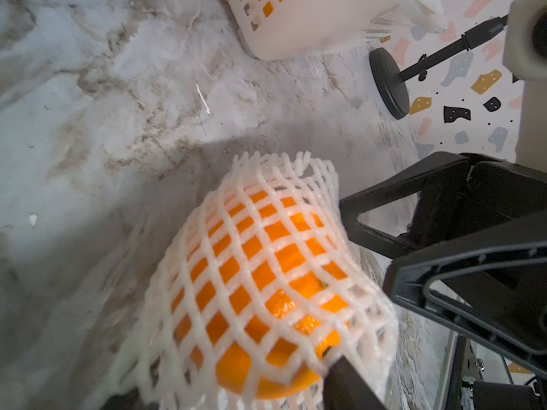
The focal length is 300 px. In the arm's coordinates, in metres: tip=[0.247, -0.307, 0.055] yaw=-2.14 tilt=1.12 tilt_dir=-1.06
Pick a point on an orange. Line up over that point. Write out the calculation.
Orange: pixel (291, 253)
Where the gripper would land: (240, 364)
Offset right in the image ≈ -0.002 m
Offset up in the image ≈ 0.029 m
Image right, in the arm's axes = (cos(yaw), sin(yaw)) = (cos(-2.14), sin(-2.14)) = (-0.539, -0.842)
Image up, in the arm's axes = (-sin(yaw), cos(yaw)) = (0.842, -0.539)
Move = offset right × image right + offset up × image up = -0.002 × (-0.539, -0.842) + 0.029 × (0.842, -0.539) = (0.025, -0.014) m
Target = tip + move = (0.247, -0.307) + (0.025, -0.014) = (0.272, -0.321) m
Distance to move = √(0.025² + (-0.014)²) = 0.029 m
Lined up already (within 0.02 m)? 0.029 ≥ 0.02, so no
